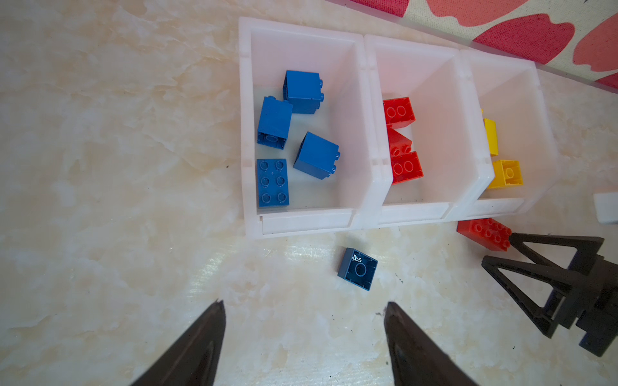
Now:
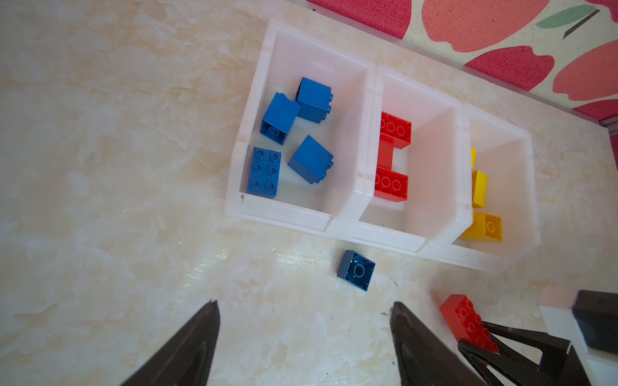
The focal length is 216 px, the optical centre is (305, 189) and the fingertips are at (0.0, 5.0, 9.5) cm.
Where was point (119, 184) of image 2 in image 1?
[106, 191]
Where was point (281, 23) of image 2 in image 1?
[254, 21]
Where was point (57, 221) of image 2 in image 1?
[45, 233]
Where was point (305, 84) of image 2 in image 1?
[291, 77]
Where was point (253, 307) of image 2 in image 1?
[250, 311]
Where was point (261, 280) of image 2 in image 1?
[258, 283]
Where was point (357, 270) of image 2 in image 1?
[358, 269]
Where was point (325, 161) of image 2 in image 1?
[332, 155]
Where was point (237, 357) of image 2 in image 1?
[236, 363]
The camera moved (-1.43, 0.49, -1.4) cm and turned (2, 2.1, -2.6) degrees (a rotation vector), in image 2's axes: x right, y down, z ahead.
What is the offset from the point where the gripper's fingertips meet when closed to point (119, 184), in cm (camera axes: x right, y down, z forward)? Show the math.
In image 1: (106, 191)
Lens distortion: small
With the camera's turn undone = (106, 191) rotated by (-2, -2.1, 2.6) degrees = (91, 189)
Parallax in x = 91 − 119 = -28 px
Pixels from centre = 91 − 305 = -214 px
Depth = (focal length × move right − pixels from centre × move ahead) ÷ parallax = (216 × (-1.43) − (-214) × (-1.4)) ÷ (-28) = (-308.88 − 299.6) ÷ (-28) = -608.48 ÷ (-28) = 21.7 cm
Right of the camera = (x − centre x) × depth ÷ focal length = (119 − 305) × 21.7 ÷ 216 = -18.7 cm
Down from the camera = (y − centre y) × depth ÷ focal length = (184 − 189) × 21.7 ÷ 216 = -0.5 cm
Offset = (right, down, depth) − fingertips = (-18.7, -0.5, 21.7) − (0.0, 5.0, 9.5) = (-18.7, -5.5, 12.2) cm
Between the fingers? no
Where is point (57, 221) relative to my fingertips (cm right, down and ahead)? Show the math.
In image 1: (45, 233)
Lens distortion: small
With the camera's turn undone = (45, 233) rotated by (-2, -2.1, 2.6) degrees = (21, 230)
Parallax in x = 21 − 57 = -36 px
Pixels from centre = 21 − 305 = -284 px
Depth = (focal length × move right − pixels from centre × move ahead) ÷ parallax = (216 × (-1.43) − (-284) × (-1.4)) ÷ (-36) = (-308.88 − 397.6) ÷ (-36) = -706.48 ÷ (-36) = 19.6 cm
Right of the camera ≈ -22.6 cm
Down from the camera ≈ 2.7 cm
Offset = (right, down, depth) − fingertips = (-22.6, 2.7, 19.6) − (0.0, 5.0, 9.5) = (-22.6, -2.3, 10.1) cm
Between the fingers? no
